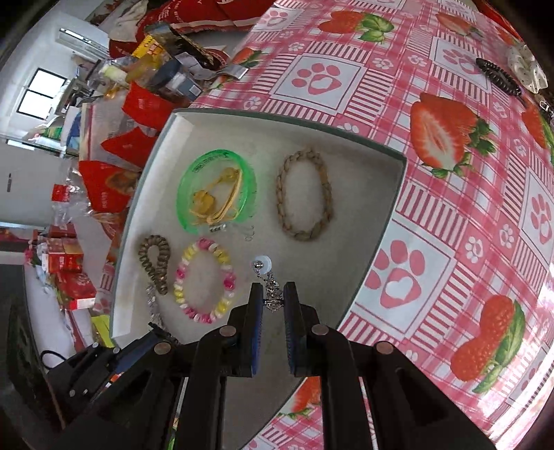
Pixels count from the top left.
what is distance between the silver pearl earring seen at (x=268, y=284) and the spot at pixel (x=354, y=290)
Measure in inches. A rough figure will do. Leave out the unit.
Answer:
2
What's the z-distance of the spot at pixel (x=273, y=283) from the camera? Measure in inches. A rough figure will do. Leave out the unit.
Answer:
5
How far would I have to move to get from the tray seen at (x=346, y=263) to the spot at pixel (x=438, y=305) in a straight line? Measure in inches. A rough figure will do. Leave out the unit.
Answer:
3
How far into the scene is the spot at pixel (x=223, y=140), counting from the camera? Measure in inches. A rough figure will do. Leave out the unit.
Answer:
7
